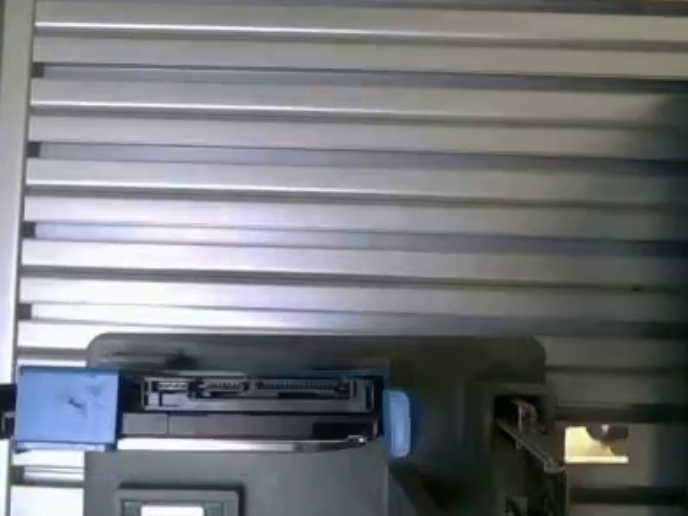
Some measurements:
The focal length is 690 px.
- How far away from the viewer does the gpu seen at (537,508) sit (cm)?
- Depth: 26.8 centimeters.
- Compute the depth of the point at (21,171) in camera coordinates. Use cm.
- About 33.2 centimeters from the camera.
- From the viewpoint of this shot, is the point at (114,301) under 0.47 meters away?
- yes
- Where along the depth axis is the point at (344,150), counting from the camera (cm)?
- Around 33.8 centimeters.
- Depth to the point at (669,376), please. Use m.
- That's 0.331 meters.
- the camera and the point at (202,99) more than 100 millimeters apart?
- yes
